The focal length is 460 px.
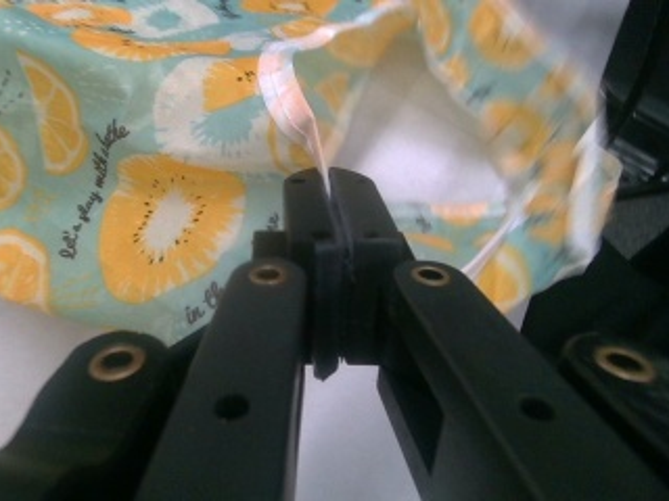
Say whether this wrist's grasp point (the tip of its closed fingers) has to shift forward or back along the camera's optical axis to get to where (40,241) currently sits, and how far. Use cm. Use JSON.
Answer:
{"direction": "forward", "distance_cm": 5.6}

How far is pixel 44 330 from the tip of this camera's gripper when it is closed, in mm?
136

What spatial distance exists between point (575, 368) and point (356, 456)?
13.8 cm

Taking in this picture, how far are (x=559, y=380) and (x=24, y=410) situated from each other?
0.183m

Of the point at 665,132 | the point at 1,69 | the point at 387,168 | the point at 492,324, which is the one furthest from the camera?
the point at 665,132

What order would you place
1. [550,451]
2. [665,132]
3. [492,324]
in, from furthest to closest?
[665,132] → [492,324] → [550,451]

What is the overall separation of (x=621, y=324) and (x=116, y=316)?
0.367 meters

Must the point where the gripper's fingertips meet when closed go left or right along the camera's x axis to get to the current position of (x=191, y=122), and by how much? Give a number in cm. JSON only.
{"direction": "left", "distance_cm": 4.3}

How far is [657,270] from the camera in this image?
47.4cm

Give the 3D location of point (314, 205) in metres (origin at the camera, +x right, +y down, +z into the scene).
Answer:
(-0.005, -0.010, 0.102)

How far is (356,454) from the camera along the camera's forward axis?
0.184m

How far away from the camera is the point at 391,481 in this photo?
0.182 meters

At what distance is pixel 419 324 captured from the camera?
7.1cm

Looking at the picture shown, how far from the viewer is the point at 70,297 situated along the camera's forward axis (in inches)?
6.30

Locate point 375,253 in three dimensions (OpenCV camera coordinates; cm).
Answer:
(0.8, 0.1, 8.9)

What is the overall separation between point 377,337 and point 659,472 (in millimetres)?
48

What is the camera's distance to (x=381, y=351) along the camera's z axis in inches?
3.63

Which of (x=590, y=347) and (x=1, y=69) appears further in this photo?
(x=1, y=69)

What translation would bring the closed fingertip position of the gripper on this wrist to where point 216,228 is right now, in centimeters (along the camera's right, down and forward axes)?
(-3.8, -0.3, 5.5)

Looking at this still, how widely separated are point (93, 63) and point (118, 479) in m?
0.139

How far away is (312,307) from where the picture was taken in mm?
89

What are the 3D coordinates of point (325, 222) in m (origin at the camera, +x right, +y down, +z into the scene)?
(-0.002, -0.006, 0.095)

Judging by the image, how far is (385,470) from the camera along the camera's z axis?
183mm

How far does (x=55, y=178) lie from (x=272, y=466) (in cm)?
16.1

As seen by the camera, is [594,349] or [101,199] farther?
[101,199]

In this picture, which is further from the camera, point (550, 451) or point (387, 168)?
point (387, 168)

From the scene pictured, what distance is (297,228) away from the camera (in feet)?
0.305
